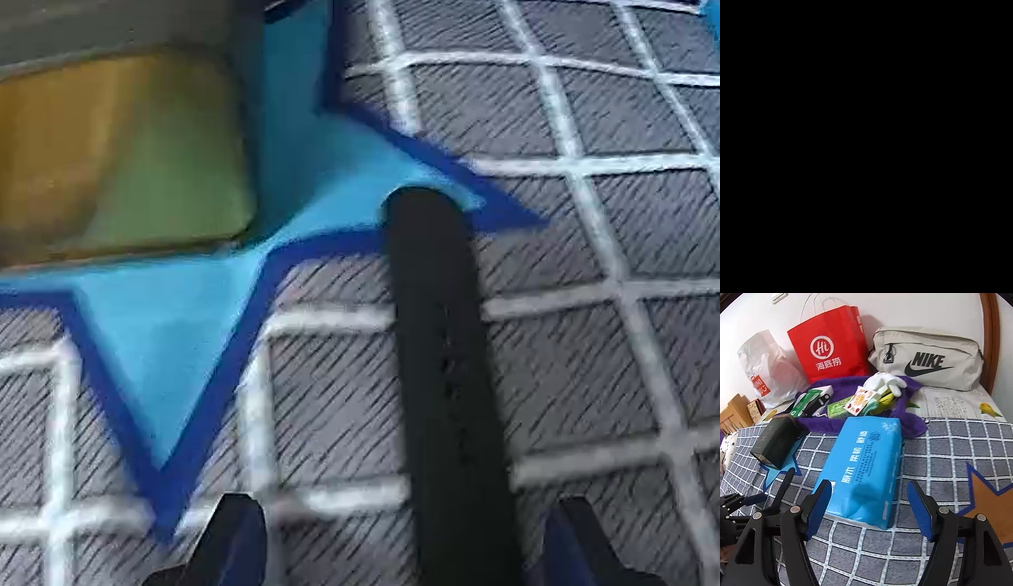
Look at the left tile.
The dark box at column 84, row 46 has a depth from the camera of 104 mm.
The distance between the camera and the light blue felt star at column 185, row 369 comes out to 139 mm.
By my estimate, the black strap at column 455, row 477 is 123 mm from the camera.
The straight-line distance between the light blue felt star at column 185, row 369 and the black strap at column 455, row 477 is 60 mm.
